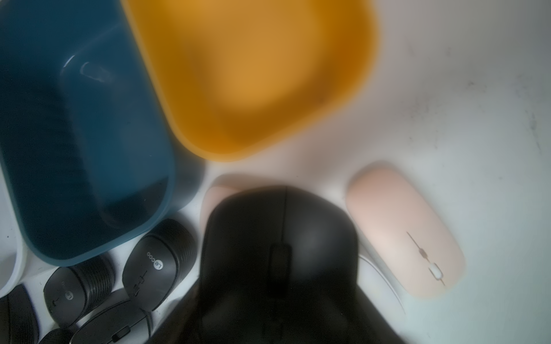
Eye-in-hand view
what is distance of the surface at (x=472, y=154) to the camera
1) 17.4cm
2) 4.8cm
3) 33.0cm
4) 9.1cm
1
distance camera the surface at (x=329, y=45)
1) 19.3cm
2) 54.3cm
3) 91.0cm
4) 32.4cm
1
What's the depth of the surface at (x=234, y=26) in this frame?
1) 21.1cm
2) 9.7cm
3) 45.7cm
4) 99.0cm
1
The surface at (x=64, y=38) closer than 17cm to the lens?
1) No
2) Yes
1
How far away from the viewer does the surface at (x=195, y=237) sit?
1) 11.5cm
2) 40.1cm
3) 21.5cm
3
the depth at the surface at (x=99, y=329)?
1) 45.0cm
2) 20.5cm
2
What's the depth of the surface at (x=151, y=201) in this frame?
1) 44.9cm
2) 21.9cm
2
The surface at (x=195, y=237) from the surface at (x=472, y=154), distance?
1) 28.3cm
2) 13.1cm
1
